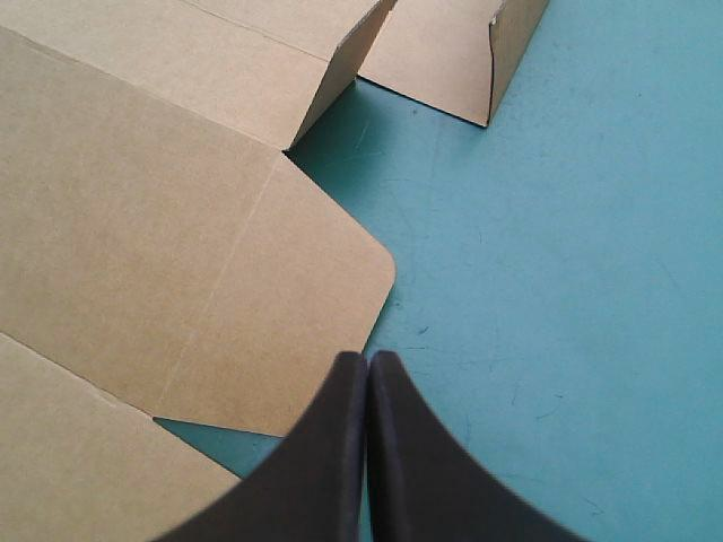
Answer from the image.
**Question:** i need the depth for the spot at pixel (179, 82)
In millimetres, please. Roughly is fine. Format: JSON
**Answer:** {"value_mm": 406}

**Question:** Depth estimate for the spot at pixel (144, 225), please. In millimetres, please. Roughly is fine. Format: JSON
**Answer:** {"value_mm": 369}

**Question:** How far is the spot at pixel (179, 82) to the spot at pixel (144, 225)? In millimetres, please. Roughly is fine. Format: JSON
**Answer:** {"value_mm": 112}

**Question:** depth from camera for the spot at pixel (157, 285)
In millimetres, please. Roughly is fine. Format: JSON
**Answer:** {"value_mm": 356}

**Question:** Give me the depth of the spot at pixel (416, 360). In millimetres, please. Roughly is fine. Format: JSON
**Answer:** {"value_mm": 345}

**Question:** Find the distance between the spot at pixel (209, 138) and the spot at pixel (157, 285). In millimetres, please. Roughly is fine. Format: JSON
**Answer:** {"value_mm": 108}

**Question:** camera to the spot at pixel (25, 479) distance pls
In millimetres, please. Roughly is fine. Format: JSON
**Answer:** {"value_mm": 335}

